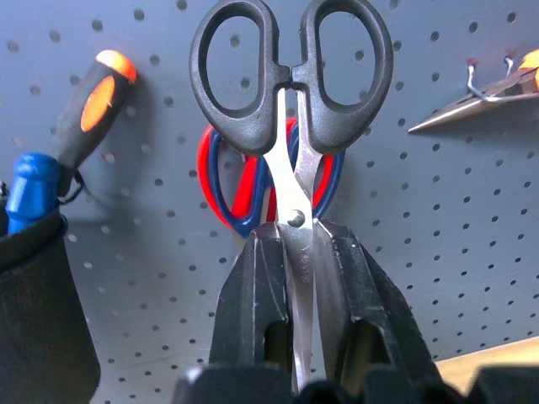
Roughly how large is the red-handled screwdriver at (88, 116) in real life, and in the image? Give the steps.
Real size ~ 7.0 cm
Edge pixels: (60, 164), (124, 56)
Size in the image = sqrt((124 - 60)**2 + (164 - 56)**2) = 126 px
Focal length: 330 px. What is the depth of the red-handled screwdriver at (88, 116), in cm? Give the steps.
Distance = focal length * real size / size in the image = 330 * 7.0 / 126 = 18.3 cm
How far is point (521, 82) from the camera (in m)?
0.19
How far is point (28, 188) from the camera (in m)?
0.17
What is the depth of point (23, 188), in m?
0.17
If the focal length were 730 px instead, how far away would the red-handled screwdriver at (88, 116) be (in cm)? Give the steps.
Distance = focal length * real size / size in the image = 730 * 7.0 / 126 = 40.6 cm
